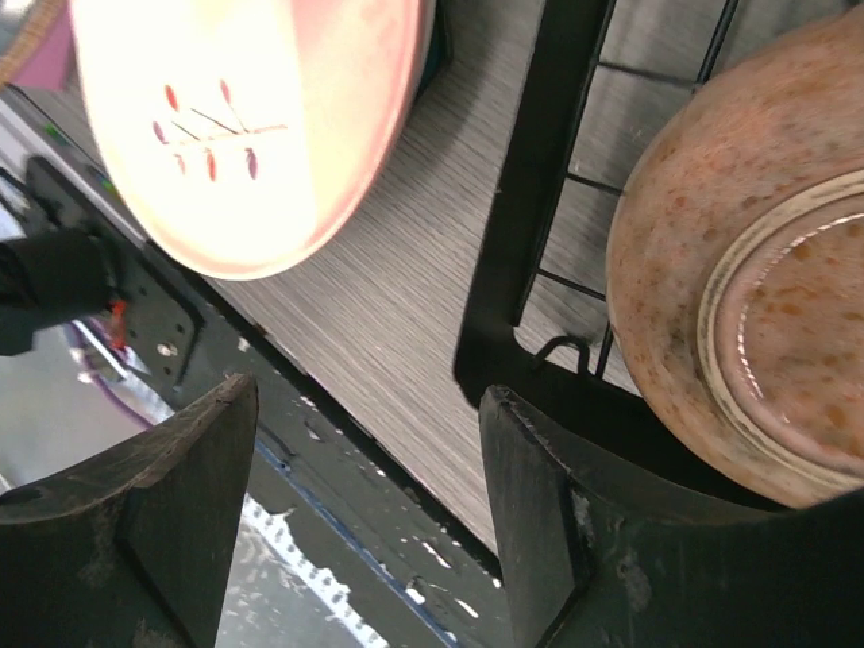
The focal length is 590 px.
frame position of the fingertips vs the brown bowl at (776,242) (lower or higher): lower
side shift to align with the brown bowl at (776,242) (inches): right 3.2
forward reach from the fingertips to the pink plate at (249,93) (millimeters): 140
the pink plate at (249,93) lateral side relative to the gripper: left
